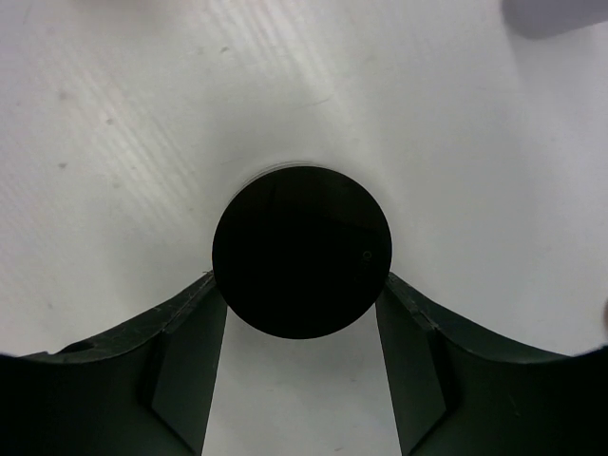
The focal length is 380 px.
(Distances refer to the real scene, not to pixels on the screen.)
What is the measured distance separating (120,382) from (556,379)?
0.065 m

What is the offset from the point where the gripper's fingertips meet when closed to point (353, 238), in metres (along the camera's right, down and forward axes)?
(0.018, -0.017, -0.023)

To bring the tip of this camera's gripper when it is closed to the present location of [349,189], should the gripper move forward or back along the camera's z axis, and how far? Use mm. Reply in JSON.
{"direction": "back", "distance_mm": 27}

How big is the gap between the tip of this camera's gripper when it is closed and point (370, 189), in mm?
46

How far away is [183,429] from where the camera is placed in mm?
95

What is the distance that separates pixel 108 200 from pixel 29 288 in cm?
5.1

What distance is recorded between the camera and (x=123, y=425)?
0.066m

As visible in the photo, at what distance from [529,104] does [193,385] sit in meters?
0.159

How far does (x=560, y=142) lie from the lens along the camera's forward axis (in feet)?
0.506

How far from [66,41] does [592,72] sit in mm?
197

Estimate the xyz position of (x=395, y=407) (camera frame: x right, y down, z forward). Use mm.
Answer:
(30, 57, 117)

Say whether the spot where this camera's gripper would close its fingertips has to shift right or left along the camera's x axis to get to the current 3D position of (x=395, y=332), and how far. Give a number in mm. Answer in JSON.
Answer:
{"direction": "right", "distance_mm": 30}

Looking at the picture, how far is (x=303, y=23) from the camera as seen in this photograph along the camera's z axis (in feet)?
0.433

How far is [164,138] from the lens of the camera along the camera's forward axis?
139mm

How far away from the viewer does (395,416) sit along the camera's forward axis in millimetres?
118

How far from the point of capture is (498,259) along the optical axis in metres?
0.168

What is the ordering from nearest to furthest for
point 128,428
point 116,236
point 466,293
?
point 128,428
point 116,236
point 466,293

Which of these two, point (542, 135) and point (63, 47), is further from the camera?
point (542, 135)

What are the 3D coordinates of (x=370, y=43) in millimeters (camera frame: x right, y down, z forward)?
(25, -67, 136)

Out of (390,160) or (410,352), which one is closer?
(410,352)

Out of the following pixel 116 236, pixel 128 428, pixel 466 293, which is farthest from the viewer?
pixel 466 293

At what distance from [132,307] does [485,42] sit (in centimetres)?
17.6

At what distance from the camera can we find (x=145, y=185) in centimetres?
14.3

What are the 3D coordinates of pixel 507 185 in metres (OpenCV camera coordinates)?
(0.088, -0.017, 0.157)

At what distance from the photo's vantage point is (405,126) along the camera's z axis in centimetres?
14.6

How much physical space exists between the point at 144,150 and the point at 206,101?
0.098 feet

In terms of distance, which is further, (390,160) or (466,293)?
(466,293)
